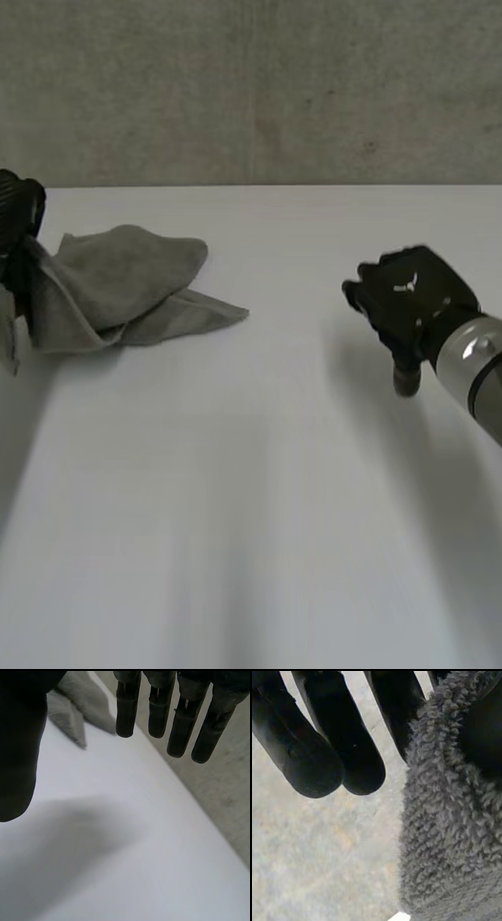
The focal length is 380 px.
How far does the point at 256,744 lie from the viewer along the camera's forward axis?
23.05 inches

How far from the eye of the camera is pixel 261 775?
58.7 centimetres

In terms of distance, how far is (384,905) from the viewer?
608 mm

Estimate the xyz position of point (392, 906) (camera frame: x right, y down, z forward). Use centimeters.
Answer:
(2.6, 17.9, 60.8)

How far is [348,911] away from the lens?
0.605 m

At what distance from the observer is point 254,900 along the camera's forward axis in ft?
1.952

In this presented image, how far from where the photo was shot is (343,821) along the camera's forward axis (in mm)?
598

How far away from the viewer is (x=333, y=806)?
23.48 inches

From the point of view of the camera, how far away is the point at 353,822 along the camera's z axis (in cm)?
60.0

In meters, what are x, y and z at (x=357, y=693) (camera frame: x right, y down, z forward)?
(-0.029, -0.160, 0.591)

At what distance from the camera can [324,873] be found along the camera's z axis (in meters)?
0.600

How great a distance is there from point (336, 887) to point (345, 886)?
0.53 inches

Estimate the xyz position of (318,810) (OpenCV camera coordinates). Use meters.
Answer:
(-0.089, 0.023, 0.595)
